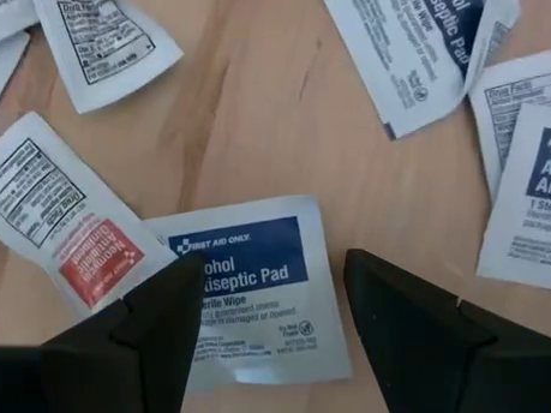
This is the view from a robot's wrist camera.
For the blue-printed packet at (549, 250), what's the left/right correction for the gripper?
7.0cm right.
